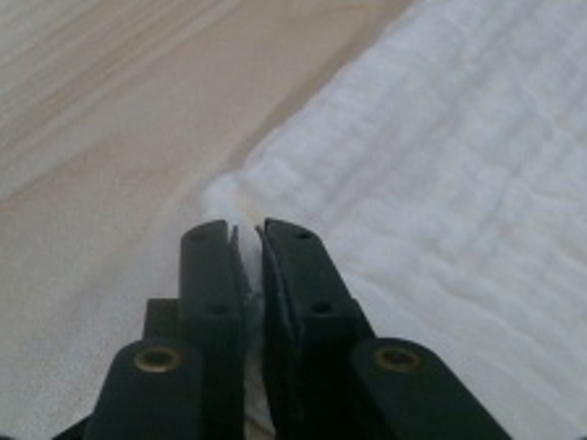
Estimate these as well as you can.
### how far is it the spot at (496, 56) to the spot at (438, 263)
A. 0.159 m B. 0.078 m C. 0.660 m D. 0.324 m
B.

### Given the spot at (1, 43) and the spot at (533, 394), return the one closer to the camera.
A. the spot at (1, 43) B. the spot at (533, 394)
B.

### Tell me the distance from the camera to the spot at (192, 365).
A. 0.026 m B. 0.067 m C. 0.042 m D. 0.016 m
B.

